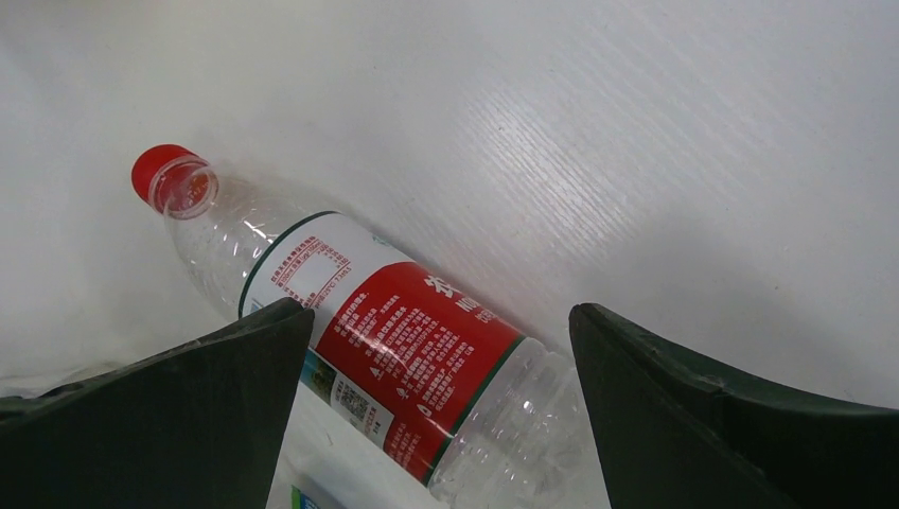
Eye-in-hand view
teleop check: sideways distance from claw to the bottle near <454, 389>, in mm? Tell me briefly. For the bottle near <454, 389>: 5 millimeters to the right.
